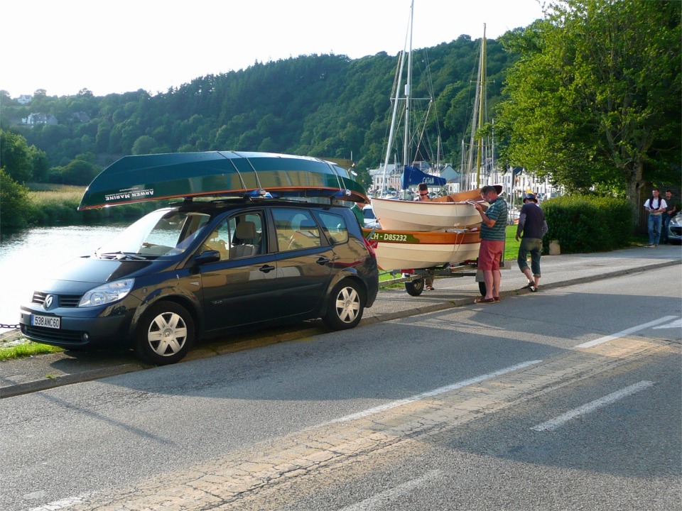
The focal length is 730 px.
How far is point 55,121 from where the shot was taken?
168ft

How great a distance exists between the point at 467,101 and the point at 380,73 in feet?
30.7

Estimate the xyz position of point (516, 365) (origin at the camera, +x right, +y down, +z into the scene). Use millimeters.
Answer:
(1911, 1193, 7887)

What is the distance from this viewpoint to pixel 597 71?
97.9ft

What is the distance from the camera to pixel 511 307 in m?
12.5

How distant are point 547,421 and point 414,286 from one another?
25.8 ft

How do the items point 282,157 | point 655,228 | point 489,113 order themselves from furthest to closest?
point 489,113
point 655,228
point 282,157

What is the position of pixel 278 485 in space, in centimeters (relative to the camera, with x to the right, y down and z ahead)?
(-39, 141, 445)

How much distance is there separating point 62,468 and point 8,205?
42.1m

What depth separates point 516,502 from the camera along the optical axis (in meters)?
4.24

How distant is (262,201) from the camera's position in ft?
30.7

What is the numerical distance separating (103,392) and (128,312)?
102 cm

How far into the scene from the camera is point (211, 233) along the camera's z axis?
339 inches

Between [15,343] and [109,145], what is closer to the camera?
[15,343]

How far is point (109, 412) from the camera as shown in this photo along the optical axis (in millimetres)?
6133

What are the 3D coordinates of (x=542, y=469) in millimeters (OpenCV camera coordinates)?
(1326, 1410, 4777)

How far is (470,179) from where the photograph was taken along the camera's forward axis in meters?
61.5

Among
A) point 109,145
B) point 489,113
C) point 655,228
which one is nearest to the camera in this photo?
point 655,228

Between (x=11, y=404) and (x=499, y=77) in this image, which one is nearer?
(x=11, y=404)

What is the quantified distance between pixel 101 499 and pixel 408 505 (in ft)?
5.87

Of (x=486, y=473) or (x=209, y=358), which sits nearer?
(x=486, y=473)

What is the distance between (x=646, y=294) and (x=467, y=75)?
5825 cm

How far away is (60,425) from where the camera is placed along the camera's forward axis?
5.77m
